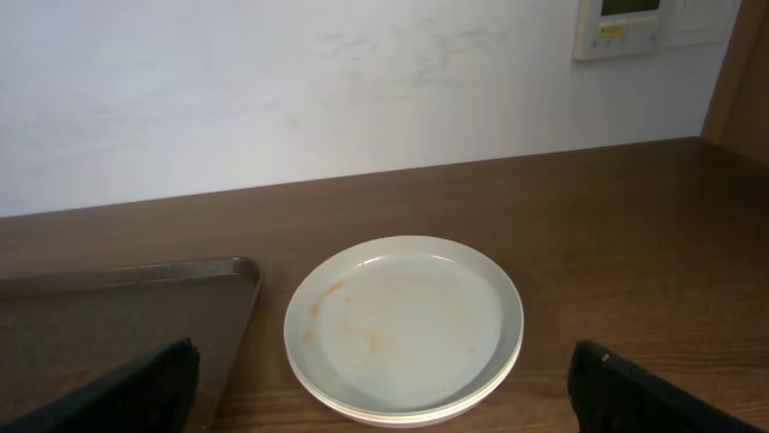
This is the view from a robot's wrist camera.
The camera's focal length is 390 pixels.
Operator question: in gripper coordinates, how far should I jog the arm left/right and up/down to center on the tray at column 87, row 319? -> left by 28.8 cm / down by 17.7 cm
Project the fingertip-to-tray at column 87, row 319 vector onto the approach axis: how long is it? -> ~22.6 cm
